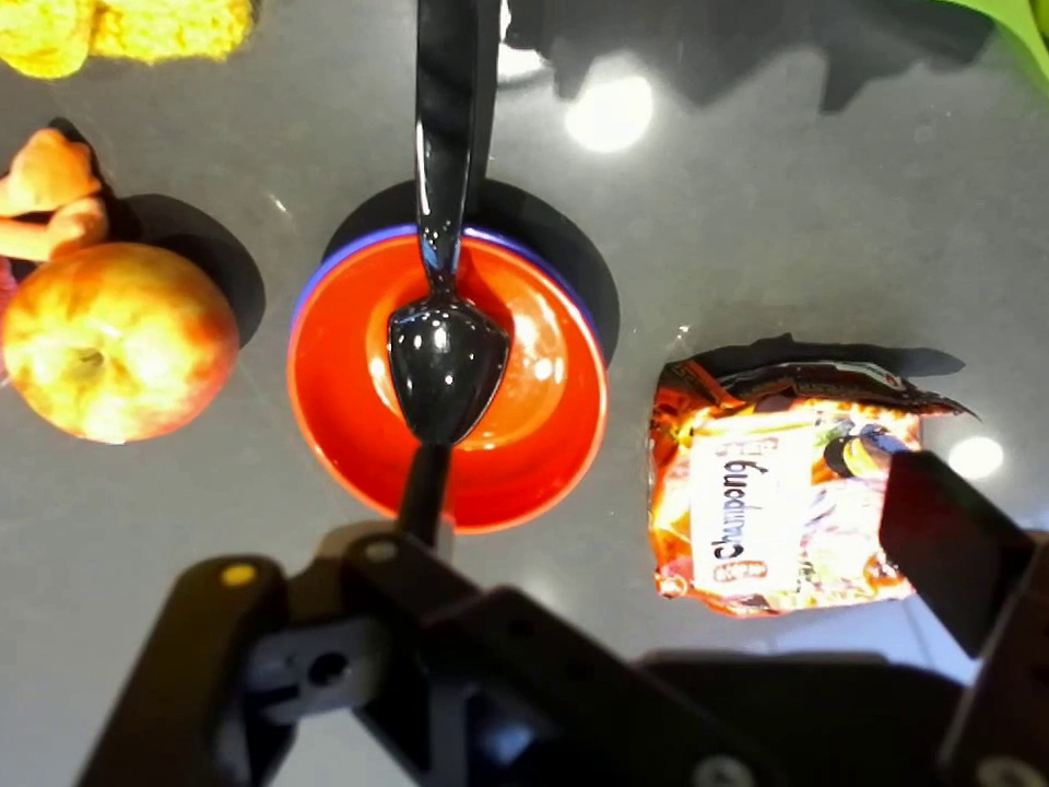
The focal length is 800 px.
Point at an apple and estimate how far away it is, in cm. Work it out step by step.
Position in the image: (121, 339)
Edges: (42, 417), (195, 264)
Apparent size = √((195 − 42)² + (417 − 264)²) = 216 px
True size ≈ 8.8 cm
Depth = focal length × true size / apparent size = 800 × 8.8 / 216 = 32.6 cm
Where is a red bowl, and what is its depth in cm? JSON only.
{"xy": [525, 482], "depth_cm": 36.9}
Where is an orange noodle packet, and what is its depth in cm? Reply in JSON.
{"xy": [754, 525], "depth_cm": 39.8}
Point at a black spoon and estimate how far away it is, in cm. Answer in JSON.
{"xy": [447, 361], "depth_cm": 35.1}
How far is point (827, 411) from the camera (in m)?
0.34
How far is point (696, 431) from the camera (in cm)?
36.3
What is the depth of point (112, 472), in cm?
45.5
